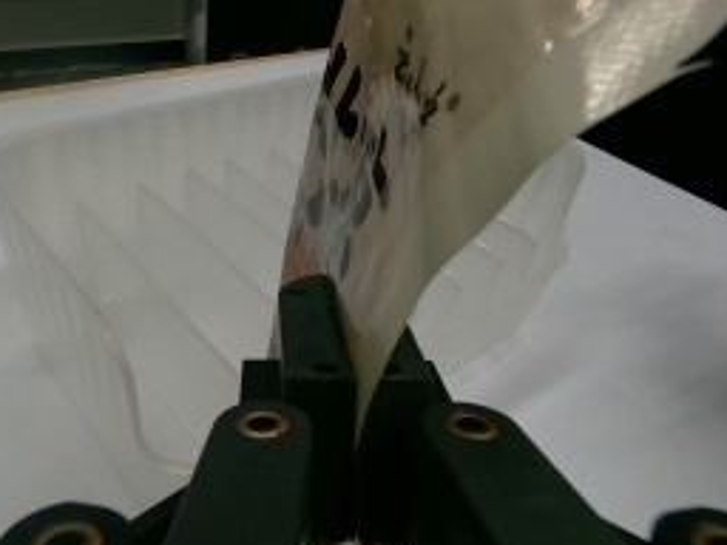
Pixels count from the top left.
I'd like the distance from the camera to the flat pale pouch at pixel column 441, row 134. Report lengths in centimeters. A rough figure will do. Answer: about 7 centimeters
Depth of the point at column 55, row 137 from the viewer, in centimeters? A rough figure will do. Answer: about 23 centimeters
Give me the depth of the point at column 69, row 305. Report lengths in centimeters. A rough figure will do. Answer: about 17 centimeters
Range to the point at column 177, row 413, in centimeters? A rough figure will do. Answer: about 24 centimeters
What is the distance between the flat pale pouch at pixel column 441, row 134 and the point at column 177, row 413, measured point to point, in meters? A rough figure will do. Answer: about 0.20 meters
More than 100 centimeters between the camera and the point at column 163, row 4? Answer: yep
